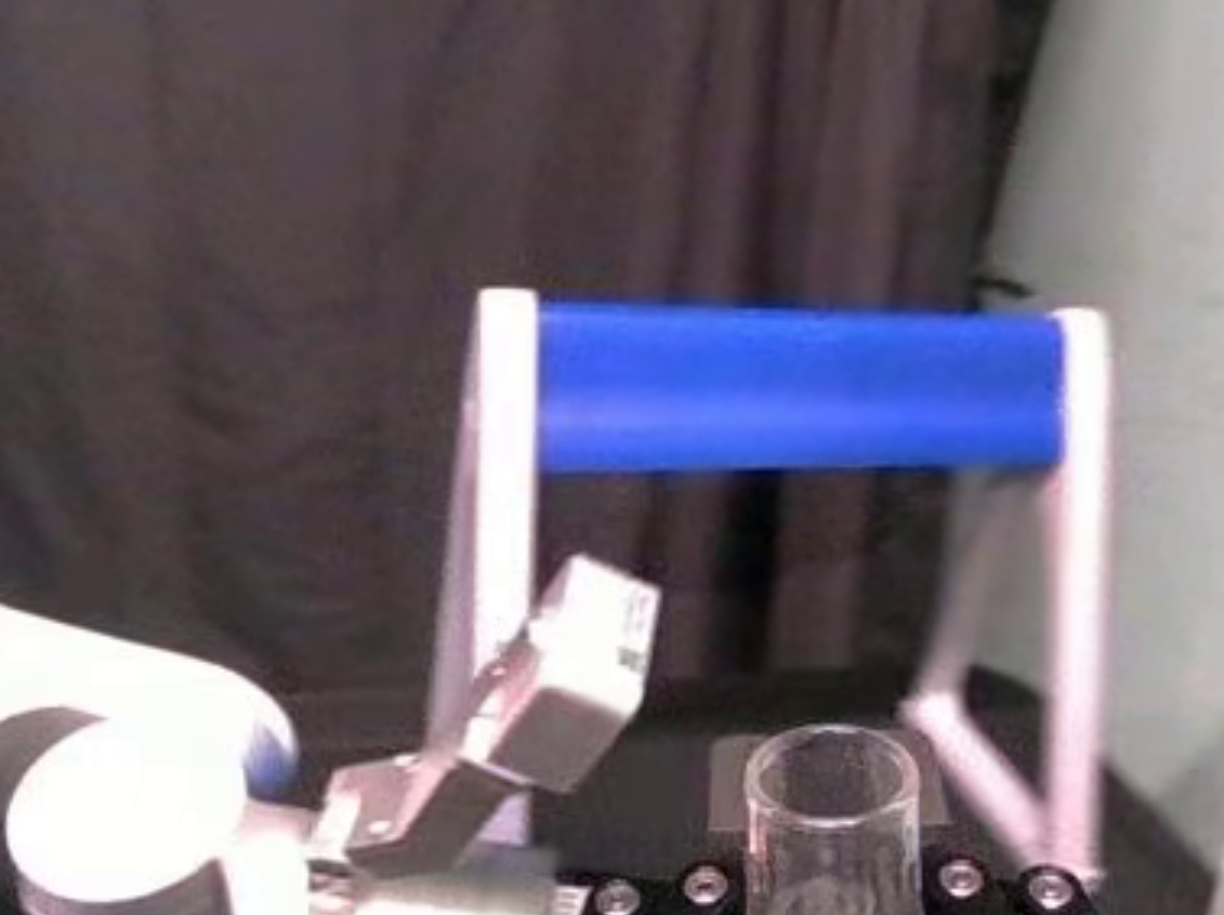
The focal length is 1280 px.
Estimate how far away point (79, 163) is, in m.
1.127
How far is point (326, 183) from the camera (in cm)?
114.5
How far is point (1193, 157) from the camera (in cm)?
110.4
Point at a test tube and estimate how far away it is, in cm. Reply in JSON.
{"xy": [803, 887], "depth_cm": 14.0}
